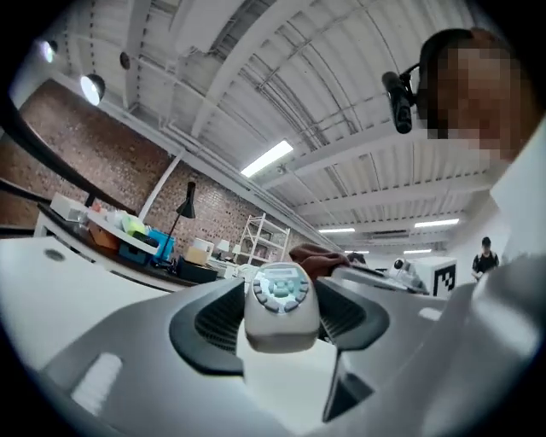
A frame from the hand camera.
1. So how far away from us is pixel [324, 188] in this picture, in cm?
307.9 cm
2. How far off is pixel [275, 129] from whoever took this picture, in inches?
77.0 in
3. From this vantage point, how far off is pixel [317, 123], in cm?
166.3 cm
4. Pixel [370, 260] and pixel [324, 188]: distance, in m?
4.295 m
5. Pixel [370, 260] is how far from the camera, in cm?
474.8 cm
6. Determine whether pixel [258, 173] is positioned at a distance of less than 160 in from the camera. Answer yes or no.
Yes
